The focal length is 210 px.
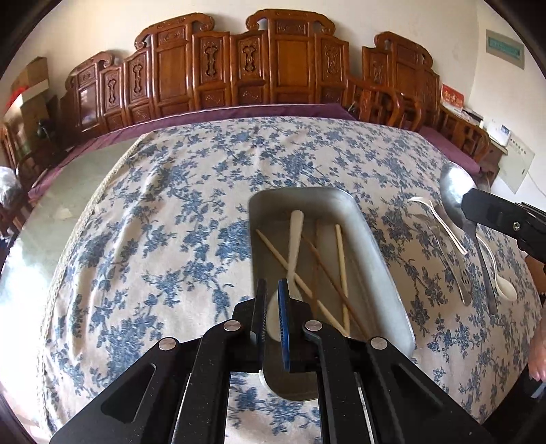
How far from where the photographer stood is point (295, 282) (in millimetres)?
215

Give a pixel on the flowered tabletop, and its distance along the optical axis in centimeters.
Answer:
[171, 205], 30.2 centimeters

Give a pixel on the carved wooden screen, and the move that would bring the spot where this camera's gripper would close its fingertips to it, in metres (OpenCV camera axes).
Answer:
(273,68), offset (0.005, -0.972, 0.805)

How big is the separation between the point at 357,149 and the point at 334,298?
38.0cm

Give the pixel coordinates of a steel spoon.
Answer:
[452, 191]

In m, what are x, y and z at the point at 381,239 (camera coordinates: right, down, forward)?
(0.150, 0.009, 0.262)

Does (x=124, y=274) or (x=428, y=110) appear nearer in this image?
(x=124, y=274)

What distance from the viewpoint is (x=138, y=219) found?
0.275 m

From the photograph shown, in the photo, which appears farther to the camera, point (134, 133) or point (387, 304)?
point (134, 133)

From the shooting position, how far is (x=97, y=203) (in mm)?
312

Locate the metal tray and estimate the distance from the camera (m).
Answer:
[382,270], 0.173 m

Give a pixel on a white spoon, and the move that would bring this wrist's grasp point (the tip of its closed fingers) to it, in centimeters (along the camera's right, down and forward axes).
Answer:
[295, 239], offset (2.7, -2.7, 11.1)

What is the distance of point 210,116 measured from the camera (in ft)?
2.995

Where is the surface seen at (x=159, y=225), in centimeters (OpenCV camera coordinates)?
(-16.5, -1.1, 27.5)

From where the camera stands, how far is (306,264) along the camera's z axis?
235 millimetres

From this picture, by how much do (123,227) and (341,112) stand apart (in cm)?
112.8

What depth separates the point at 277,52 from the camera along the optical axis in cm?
87.2

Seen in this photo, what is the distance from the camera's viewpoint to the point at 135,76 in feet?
2.711

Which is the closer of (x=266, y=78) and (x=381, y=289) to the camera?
(x=381, y=289)

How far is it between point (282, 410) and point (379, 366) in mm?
138

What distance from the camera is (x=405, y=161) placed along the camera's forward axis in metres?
0.427

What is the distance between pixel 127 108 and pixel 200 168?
3.917ft
